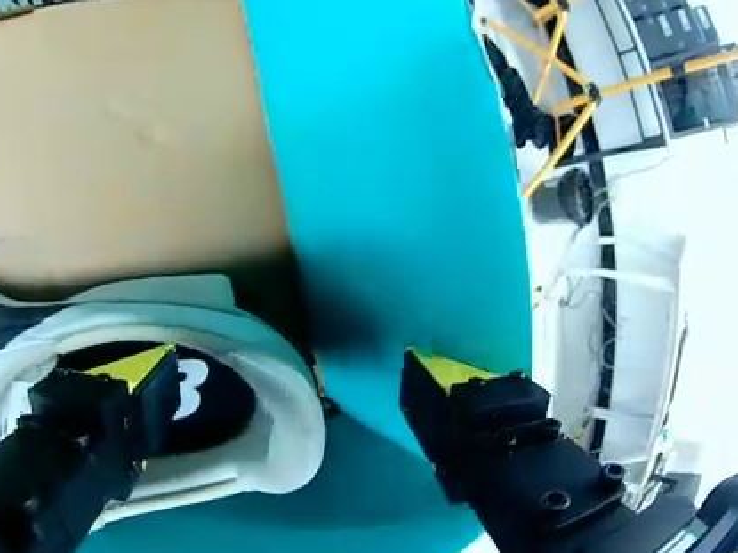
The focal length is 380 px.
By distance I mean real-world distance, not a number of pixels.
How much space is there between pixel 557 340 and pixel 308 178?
217.1cm

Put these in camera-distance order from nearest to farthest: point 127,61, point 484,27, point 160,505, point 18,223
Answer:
point 160,505 < point 18,223 < point 127,61 < point 484,27

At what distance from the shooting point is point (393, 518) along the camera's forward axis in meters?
0.127

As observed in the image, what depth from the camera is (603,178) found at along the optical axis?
6.933 ft

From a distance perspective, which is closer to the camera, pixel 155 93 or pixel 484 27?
pixel 155 93

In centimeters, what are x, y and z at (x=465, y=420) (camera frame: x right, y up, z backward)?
(2.2, -3.2, -7.8)

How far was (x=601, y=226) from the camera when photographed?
2.245 metres

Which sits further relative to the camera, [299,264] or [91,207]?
[299,264]

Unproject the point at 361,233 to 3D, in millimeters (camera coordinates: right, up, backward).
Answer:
(-3, 18, -159)

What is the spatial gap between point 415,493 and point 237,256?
0.498 feet

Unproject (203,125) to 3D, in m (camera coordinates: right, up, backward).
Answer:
(-0.090, 0.083, -0.181)

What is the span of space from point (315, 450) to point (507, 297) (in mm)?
76

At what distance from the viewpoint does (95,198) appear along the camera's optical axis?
153mm

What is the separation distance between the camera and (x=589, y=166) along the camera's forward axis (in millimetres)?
2120

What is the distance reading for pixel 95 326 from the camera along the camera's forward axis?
0.093 m

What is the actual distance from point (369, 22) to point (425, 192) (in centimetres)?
6.5

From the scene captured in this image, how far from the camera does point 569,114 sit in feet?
5.727

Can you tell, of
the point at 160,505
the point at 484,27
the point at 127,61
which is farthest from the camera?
the point at 484,27

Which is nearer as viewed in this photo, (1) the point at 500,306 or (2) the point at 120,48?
(1) the point at 500,306

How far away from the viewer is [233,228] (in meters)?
0.196

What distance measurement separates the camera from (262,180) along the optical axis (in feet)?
0.667

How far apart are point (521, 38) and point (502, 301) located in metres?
1.944

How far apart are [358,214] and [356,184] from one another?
1.3 centimetres
